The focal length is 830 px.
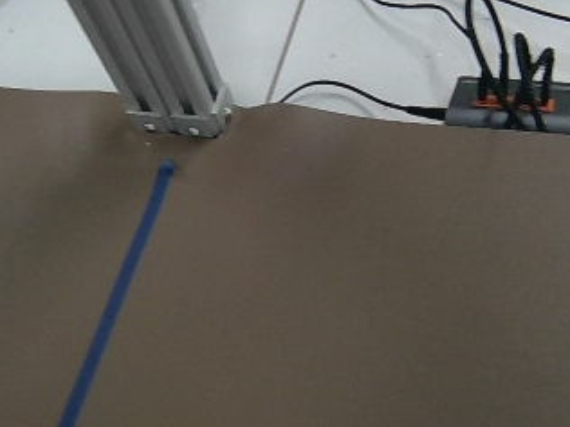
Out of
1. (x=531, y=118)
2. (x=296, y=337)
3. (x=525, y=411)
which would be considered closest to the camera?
(x=525, y=411)

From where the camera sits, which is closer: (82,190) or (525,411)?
(525,411)

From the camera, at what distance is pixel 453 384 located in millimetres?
439

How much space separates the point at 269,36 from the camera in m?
0.706

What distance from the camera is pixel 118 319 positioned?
49.0 centimetres

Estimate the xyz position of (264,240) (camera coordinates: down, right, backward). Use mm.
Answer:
(16, -12, -497)

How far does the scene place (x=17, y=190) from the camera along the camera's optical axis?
1.792 feet

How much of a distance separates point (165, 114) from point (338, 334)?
0.618 feet

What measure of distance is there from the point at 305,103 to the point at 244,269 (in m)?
0.205

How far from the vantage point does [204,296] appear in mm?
487

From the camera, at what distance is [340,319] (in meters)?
0.466

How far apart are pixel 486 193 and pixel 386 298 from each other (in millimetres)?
86

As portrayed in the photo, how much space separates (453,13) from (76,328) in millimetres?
384

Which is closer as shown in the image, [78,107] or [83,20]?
[83,20]

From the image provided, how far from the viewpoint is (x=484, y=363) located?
17.38 inches

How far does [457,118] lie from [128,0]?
0.755 feet

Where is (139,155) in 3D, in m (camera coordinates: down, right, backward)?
(-0.038, -0.095, -0.541)

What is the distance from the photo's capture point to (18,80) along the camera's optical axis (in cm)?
72.5

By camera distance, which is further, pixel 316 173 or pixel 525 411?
pixel 316 173

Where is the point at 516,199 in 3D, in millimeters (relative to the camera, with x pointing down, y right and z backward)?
(-8, 133, -481)

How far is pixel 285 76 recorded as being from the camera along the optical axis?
672 mm

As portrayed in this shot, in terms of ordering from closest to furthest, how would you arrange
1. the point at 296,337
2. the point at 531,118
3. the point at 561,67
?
the point at 296,337 → the point at 531,118 → the point at 561,67

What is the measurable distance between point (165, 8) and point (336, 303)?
0.641 feet
